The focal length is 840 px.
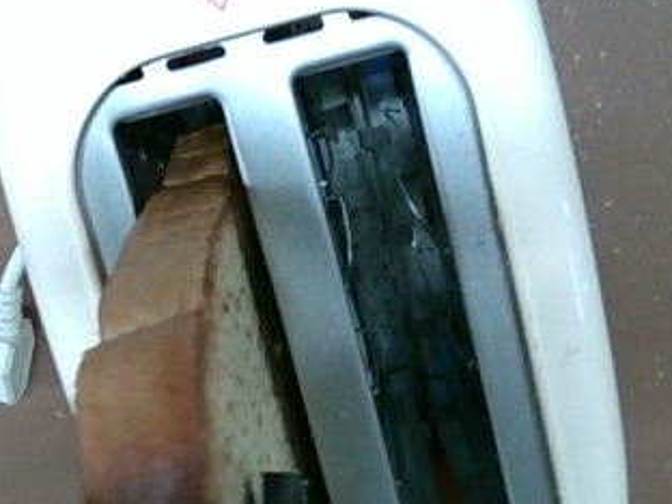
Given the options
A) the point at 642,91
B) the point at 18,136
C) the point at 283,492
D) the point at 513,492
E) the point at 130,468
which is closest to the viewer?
the point at 130,468

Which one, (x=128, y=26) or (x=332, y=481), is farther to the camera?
(x=332, y=481)

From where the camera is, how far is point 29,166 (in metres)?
0.179

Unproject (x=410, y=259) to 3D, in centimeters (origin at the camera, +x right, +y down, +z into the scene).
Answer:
(1.7, 0.2, 20.0)

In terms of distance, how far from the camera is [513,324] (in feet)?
0.628

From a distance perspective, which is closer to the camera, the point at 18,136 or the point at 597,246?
the point at 18,136

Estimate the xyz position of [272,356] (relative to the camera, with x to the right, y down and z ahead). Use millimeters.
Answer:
(-15, 24, 192)

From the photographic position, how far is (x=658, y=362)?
36.7 centimetres

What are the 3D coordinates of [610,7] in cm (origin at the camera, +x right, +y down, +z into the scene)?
(10.6, -9.5, 33.1)

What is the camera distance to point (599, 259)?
1.167 feet

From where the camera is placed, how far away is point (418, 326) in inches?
7.97

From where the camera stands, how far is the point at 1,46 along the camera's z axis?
0.173 metres

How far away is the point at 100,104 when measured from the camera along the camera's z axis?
0.177 meters

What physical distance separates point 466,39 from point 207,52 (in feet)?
0.181

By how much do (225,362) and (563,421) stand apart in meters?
0.089

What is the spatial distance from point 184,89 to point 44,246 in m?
0.048

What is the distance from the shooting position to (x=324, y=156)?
191mm

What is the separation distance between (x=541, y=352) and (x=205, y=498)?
0.094 metres

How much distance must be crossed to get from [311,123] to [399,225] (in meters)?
0.032

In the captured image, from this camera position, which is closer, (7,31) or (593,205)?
(7,31)

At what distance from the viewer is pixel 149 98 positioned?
18.0 cm

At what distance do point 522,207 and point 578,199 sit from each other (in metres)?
0.015

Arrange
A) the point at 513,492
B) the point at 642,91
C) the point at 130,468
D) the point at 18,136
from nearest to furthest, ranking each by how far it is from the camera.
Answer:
the point at 130,468
the point at 18,136
the point at 513,492
the point at 642,91
